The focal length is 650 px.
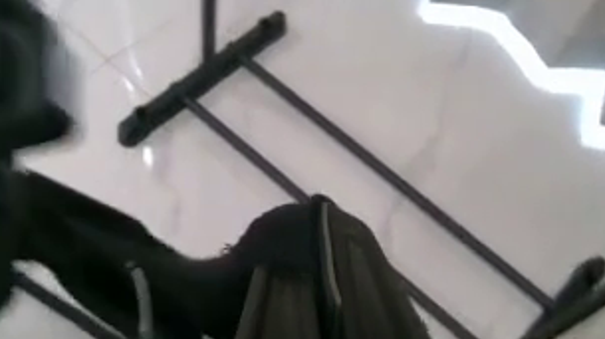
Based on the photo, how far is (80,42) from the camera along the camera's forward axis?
1.197m

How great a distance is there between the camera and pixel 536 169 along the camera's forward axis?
1.201m

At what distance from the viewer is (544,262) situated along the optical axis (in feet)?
3.633

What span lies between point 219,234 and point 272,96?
29.7 centimetres

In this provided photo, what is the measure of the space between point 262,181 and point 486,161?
1.354 ft

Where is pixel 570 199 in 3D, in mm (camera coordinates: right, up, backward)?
(475, -56, -1178)

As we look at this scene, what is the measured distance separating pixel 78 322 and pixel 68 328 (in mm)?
25

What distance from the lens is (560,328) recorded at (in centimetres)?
92.1

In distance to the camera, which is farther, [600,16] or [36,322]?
[600,16]

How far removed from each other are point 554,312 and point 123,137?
0.763m

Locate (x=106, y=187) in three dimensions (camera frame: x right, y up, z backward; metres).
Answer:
(-0.327, -0.030, -1.051)

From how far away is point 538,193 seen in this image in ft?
3.855

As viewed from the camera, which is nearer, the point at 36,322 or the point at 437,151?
the point at 36,322

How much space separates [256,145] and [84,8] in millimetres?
439

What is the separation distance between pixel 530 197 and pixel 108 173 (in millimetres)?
738

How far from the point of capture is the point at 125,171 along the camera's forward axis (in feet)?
3.519

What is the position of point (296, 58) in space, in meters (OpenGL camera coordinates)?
(-0.015, 0.208, -1.257)

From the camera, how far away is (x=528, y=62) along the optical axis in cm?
132.1

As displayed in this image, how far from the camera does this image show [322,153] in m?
1.149

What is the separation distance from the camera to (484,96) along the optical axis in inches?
49.89
